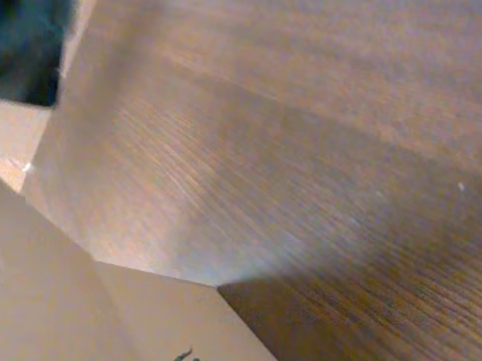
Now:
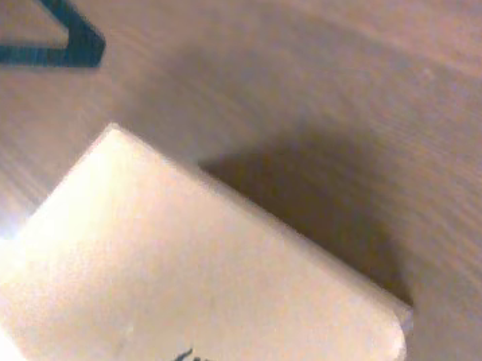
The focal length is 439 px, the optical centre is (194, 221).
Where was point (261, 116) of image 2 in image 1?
[276, 236]
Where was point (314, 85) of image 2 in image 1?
[328, 201]
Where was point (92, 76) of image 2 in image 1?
[149, 187]
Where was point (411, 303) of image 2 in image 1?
out of view
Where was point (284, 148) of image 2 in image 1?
[295, 277]
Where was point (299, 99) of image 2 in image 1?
[313, 217]
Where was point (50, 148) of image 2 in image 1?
[114, 256]
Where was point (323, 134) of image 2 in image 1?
[335, 262]
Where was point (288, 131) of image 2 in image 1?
[300, 256]
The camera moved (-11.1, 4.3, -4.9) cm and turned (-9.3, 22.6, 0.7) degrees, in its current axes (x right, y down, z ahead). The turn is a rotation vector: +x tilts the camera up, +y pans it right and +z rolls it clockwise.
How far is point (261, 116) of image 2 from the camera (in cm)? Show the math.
Same point in image 1: (276, 236)
Lens distortion: small
Corrected for the turn = (276, 236) rotated by (9.3, -22.6, -0.7) degrees = (100, 163)
Disparity in x = 100 − 261 = -161 px
Pixels from centre = 100 − 194 = -94 px
Depth = (focal length × move right − pixels from centre × move ahead) / disparity = (439 × (-11.1) − (-94) × (-4.9)) / (-161) = (-4872.9 − 460.6) / (-161) = -5333.5 / (-161) = 33.1 cm
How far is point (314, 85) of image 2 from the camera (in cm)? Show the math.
Same point in image 1: (328, 201)
Lens distortion: small
Corrected for the turn = (328, 201) rotated by (9.3, -22.6, -0.7) degrees = (151, 129)
Disparity in x = 151 − 314 = -163 px
Pixels from centre = 151 − 194 = -43 px
Depth = (focal length × move right − pixels from centre × move ahead) / disparity = (439 × (-11.1) − (-43) × (-4.9)) / (-163) = (-4872.9 − 210.7) / (-163) = -5083.6 / (-163) = 31.2 cm
